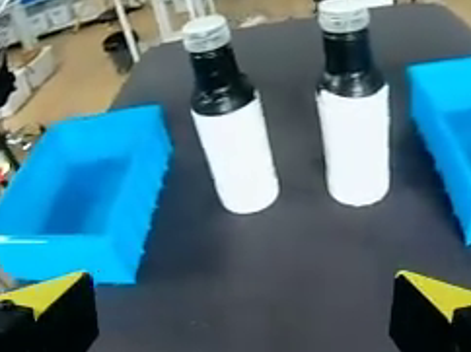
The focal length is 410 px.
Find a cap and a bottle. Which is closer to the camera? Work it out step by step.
Cap: at (343, 16), depth ≈ 30.8 cm
Bottle: at (226, 107), depth ≈ 35.2 cm
Compare the depths: 30.8 < 35.2
Closer to the camera: cap
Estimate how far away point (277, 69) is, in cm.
69.6
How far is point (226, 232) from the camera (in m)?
0.405
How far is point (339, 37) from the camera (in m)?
0.319
